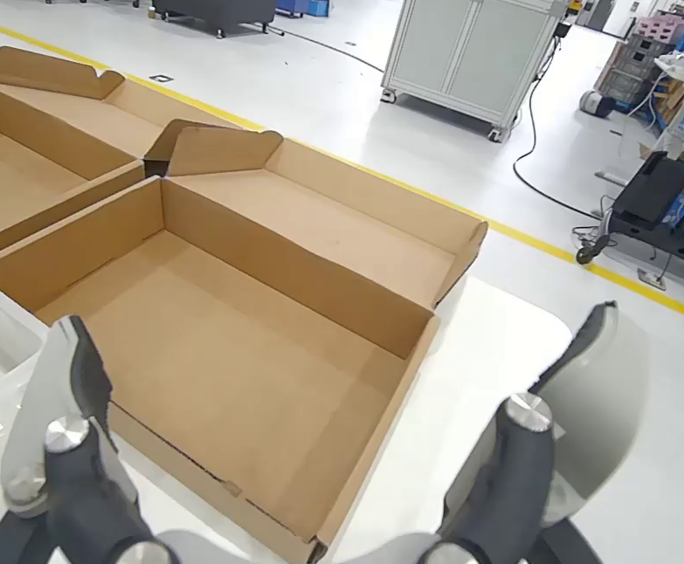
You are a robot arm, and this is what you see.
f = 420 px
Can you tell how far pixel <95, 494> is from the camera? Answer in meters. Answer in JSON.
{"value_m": 0.07}
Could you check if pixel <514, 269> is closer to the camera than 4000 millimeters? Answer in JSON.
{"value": true}
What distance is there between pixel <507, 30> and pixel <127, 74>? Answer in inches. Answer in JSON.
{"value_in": 81}
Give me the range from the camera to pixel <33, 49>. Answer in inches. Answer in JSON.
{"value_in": 89}
